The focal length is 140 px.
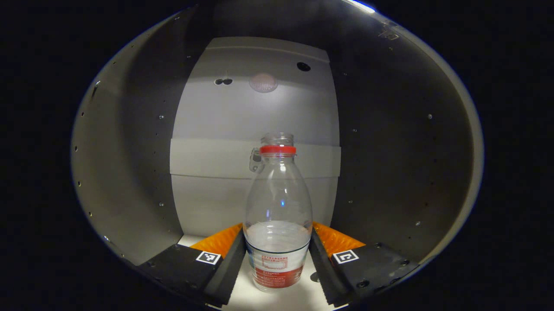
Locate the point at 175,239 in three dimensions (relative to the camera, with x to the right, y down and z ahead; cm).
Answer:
(-19.5, 18.3, 17.1)

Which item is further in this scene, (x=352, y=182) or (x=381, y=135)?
(x=352, y=182)

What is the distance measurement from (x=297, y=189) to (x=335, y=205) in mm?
246

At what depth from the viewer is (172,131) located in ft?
0.666

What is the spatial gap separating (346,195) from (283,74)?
33.2 centimetres

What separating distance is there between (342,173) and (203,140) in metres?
0.293

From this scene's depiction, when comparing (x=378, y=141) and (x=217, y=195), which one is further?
(x=217, y=195)

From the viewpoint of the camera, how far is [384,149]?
0.569ft

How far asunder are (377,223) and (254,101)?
0.337 metres

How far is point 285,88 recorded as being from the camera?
0.255 meters

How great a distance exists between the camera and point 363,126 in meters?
0.220

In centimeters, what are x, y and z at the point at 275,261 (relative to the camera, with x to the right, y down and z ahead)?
(0.1, 10.4, 8.8)

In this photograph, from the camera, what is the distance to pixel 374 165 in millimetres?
195

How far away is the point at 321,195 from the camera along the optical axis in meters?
0.270

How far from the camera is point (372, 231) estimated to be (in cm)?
16.7

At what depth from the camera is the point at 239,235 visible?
0.362ft

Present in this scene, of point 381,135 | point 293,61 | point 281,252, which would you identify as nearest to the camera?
point 281,252

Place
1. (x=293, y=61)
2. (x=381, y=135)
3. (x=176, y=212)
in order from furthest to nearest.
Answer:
(x=293, y=61) > (x=176, y=212) > (x=381, y=135)

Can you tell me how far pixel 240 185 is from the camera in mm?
233

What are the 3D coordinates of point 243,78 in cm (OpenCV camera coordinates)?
(-6.5, -18.5, 23.6)

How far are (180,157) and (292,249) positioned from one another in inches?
9.29

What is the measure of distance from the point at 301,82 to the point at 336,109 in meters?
0.105

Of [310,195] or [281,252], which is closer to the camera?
[281,252]
